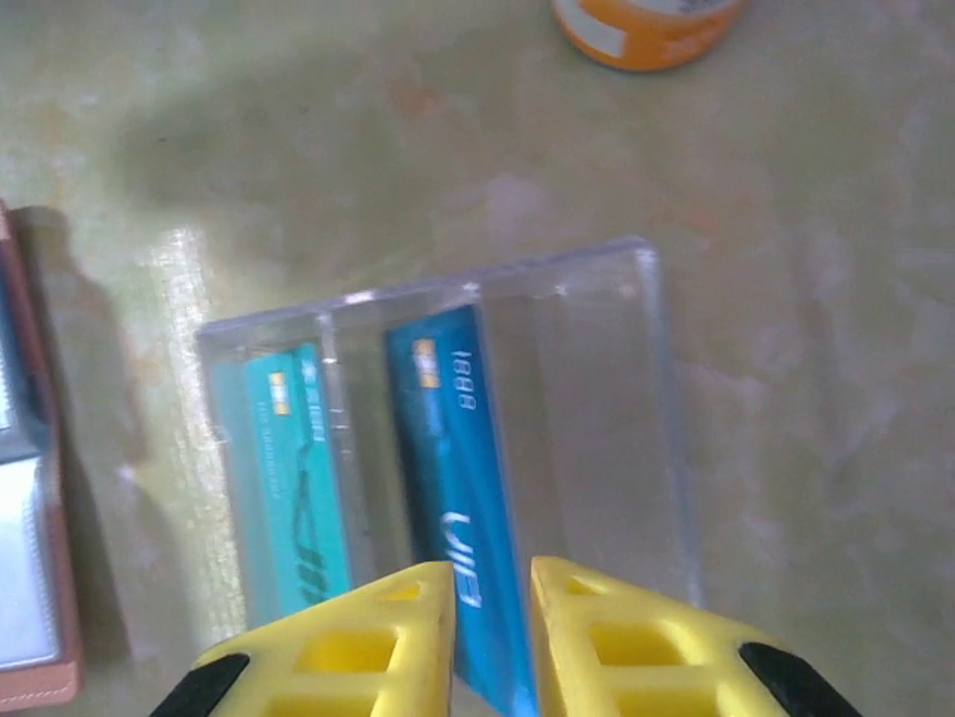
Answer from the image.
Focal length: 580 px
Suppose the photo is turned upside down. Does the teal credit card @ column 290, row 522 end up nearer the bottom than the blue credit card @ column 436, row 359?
No
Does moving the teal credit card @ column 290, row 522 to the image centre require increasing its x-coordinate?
Yes
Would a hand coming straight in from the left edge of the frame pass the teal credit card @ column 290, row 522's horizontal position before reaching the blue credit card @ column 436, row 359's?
Yes
